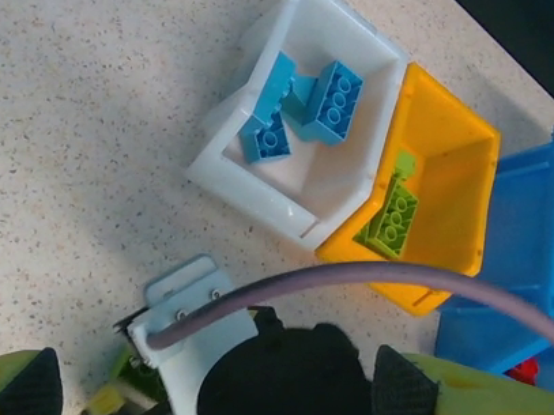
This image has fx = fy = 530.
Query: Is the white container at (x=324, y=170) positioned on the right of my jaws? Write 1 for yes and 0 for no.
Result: 1
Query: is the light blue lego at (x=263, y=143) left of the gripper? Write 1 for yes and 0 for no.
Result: 0
